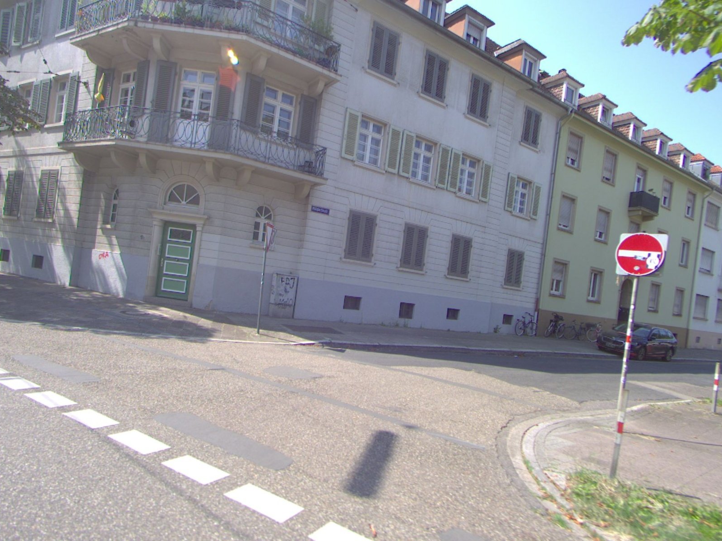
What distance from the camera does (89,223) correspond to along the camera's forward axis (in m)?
14.7

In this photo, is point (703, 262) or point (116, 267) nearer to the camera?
point (116, 267)

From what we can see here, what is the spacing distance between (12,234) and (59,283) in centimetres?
418

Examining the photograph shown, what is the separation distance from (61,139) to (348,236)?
10.6m

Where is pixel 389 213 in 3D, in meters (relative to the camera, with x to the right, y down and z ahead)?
(1.07, -2.04, 16.79)

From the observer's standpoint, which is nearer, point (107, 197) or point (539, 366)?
point (539, 366)

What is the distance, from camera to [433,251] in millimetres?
18089

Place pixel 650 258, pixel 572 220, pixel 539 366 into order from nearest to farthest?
pixel 650 258, pixel 539 366, pixel 572 220

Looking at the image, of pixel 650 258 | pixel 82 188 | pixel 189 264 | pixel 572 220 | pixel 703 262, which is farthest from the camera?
pixel 703 262

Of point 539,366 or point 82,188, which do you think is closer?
point 539,366

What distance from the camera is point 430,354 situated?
39.9 ft

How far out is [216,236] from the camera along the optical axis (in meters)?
13.5

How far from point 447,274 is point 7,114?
49.5 feet

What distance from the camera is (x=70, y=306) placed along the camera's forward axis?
1142 centimetres

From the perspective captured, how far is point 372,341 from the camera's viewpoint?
12.7 metres

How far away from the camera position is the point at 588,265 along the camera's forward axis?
24744mm

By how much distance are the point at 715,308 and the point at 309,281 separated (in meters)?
34.8

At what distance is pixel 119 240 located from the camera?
45.5ft

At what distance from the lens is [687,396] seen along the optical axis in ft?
35.5

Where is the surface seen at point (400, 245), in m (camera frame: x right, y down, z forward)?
(1.48, -0.92, 17.12)

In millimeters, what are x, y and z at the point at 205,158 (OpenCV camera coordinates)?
(-4484, -3084, 12751)

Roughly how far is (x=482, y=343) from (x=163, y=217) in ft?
37.9

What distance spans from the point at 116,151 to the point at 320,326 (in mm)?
7852
